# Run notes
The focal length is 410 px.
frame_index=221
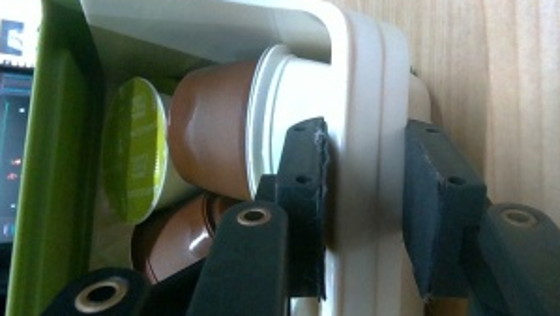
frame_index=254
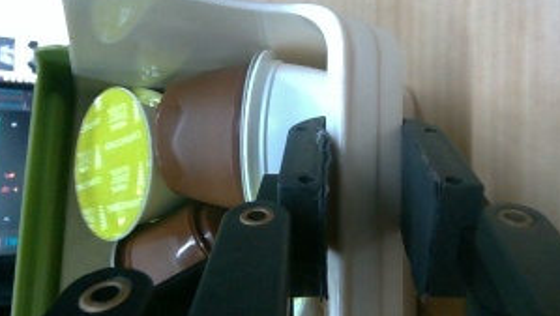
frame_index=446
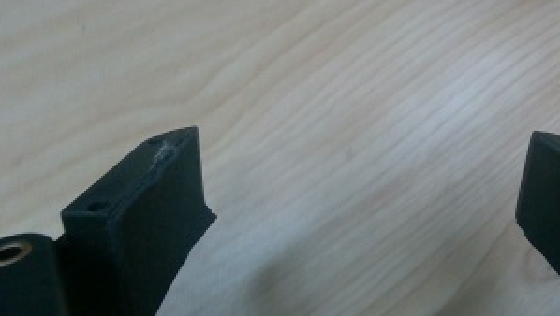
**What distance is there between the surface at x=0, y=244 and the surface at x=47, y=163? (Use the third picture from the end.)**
Roughly 179.4 cm.

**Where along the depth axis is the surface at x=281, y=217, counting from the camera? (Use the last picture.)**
About 12.9 cm from the camera.

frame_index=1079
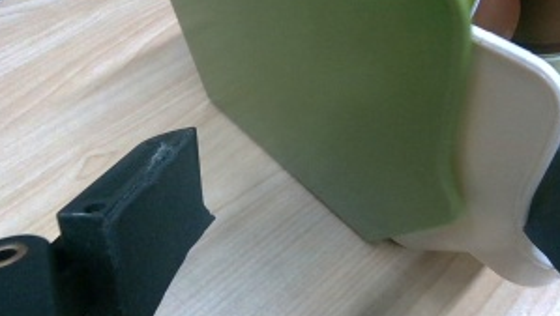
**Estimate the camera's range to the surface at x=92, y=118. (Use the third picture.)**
16.5 cm, roughly.

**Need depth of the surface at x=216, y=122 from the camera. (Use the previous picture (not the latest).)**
The camera is 15.2 cm from the surface at x=216, y=122.

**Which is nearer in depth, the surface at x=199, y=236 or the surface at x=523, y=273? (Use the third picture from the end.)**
I'd say the surface at x=523, y=273.

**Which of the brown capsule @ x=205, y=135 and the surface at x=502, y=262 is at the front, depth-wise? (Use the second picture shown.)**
Should be the surface at x=502, y=262.

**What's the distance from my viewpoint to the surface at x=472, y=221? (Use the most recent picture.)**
Its depth is about 9.5 cm.

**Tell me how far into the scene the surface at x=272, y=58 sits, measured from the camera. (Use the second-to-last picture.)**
Roughly 16.3 cm from the viewpoint.

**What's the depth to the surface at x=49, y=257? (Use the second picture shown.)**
16.6 cm from the camera.

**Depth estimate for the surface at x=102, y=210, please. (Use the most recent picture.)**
It's about 7.0 cm away.

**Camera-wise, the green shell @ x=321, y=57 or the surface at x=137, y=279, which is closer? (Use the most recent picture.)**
Looks like the surface at x=137, y=279.

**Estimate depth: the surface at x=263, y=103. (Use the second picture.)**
9.6 cm or so.

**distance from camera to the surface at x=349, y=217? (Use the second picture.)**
Its depth is about 8.3 cm.

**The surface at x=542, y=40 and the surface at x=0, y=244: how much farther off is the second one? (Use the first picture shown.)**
Roughly 151.1 cm.

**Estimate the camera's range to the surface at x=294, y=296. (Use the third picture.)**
Approximately 11.7 cm.

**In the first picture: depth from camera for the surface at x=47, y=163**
Approximately 12.9 cm.

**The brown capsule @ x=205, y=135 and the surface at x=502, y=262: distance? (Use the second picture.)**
7.1 cm or so.

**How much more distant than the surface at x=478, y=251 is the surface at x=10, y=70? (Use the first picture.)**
Approximately 157.1 cm.

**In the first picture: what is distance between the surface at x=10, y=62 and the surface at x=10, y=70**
Looks like 3.0 cm.

